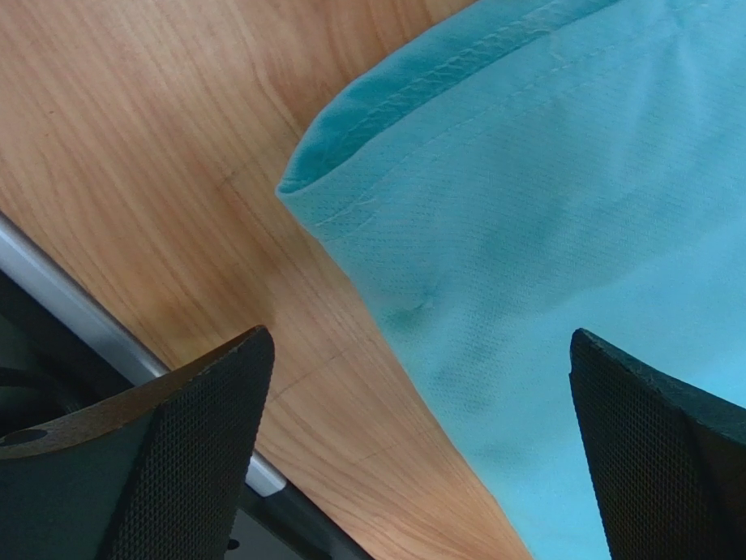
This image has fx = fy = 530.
Estimate how much forward motion is left before the fingertips draw even with the cloth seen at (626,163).
3.9 centimeters
How far is the cloth laterally from where the fingertips are?
5.9 centimeters to the right
